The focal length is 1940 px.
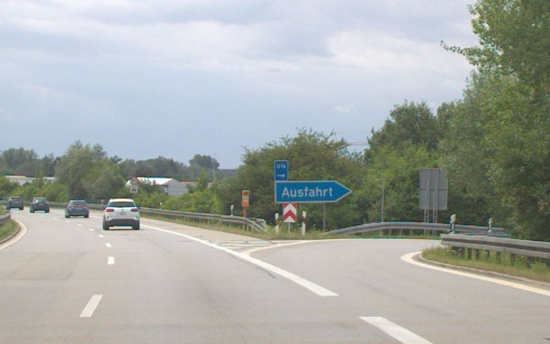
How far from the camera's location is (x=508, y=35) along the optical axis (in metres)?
48.4

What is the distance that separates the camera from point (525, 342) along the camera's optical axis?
21299mm

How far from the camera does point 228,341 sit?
21.7m

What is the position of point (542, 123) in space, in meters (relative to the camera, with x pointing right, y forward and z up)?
(7.15, 51.98, 1.27)

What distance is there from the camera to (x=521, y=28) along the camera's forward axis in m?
48.3

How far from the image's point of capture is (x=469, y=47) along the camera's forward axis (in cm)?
4898

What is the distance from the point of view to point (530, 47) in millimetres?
48410

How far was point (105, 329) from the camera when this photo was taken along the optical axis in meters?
23.9

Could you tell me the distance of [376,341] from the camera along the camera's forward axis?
2156 centimetres

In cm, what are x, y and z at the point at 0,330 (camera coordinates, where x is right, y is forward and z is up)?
(-340, 2392, -195)

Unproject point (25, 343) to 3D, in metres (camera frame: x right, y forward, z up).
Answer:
(-2.79, 21.55, -1.89)

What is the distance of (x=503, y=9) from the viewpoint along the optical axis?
2062 inches

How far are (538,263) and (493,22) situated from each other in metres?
13.0
